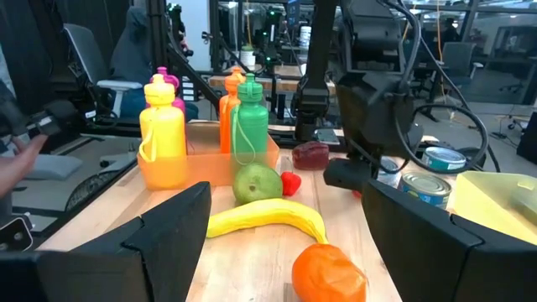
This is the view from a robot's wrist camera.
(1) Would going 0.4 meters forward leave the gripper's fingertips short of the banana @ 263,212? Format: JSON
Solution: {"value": false}
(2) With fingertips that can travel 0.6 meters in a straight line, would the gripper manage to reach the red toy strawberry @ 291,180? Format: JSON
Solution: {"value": true}
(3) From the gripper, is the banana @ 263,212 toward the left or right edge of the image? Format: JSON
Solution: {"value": "left"}
